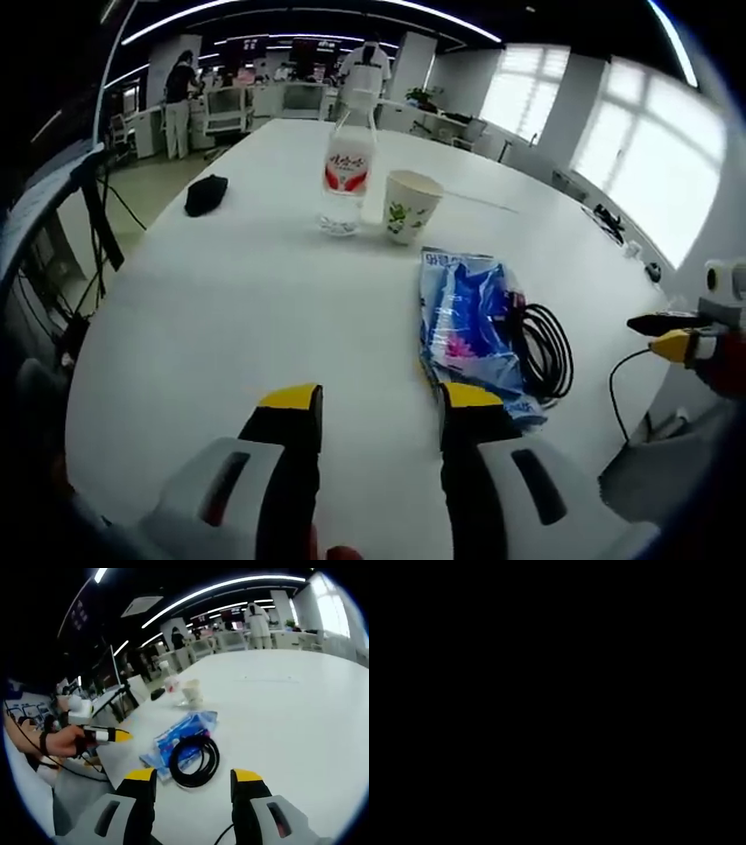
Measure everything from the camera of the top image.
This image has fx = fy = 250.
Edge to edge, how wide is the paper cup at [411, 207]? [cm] 6.0
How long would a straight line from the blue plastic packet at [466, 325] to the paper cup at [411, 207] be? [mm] 146
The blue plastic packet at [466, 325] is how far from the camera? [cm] 21.6
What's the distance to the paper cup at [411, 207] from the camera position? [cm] 27.3
